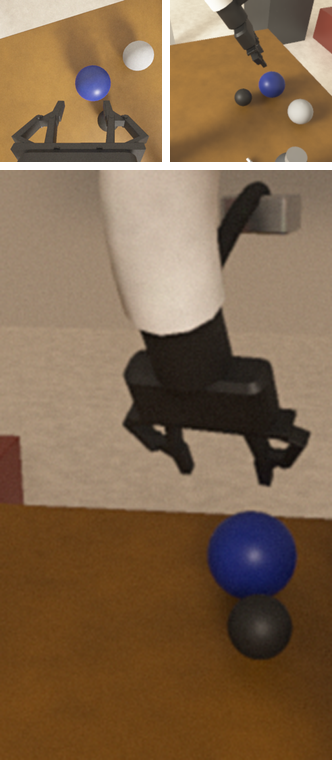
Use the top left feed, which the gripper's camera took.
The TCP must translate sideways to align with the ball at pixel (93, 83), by 1.2 centimeters right.
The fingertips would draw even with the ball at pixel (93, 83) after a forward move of 4.6 centimeters.
